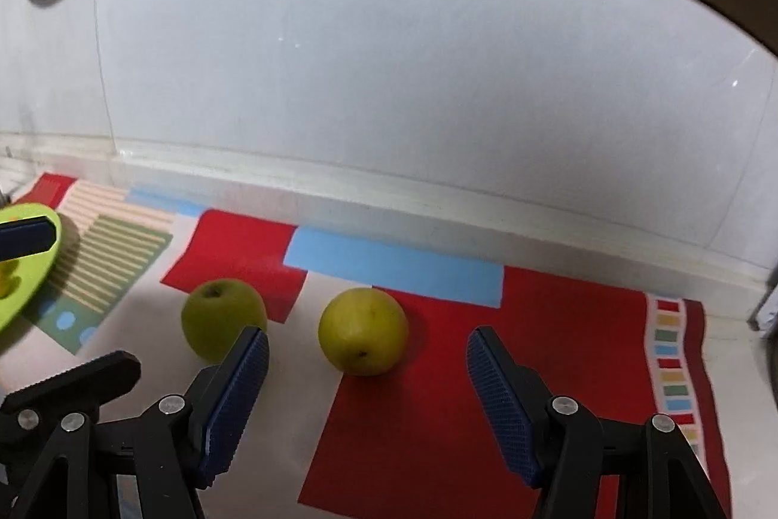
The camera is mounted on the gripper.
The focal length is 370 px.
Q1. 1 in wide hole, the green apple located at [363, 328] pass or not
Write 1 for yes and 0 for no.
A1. 0

